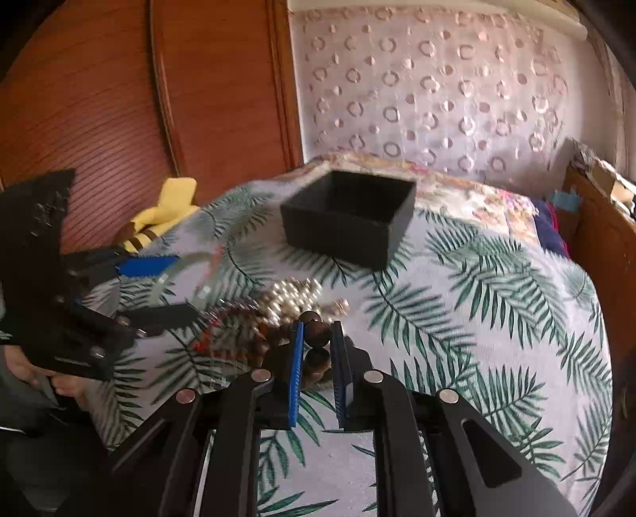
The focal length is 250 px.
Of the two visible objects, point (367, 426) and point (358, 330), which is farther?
point (358, 330)

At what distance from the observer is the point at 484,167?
1.51 m

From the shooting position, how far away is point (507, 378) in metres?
0.14

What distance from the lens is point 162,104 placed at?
0.61m

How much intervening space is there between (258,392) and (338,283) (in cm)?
17.9

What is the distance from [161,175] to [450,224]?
96.9 centimetres

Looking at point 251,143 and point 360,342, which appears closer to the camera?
point 360,342

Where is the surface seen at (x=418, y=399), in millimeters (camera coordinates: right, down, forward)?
(35, 45, 70)

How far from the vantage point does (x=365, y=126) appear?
1.84 m

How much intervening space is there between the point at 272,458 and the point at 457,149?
213.1 cm

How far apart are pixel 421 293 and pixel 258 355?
157 millimetres

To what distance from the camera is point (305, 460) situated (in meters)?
0.12

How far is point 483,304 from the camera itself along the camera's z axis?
198 mm

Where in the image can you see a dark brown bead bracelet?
(317,333)

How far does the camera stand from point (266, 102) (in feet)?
3.47

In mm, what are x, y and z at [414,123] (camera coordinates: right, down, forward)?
(789, -1172, 1614)

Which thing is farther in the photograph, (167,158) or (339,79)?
(339,79)

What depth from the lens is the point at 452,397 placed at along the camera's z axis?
0.06 m

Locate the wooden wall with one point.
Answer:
(99, 99)
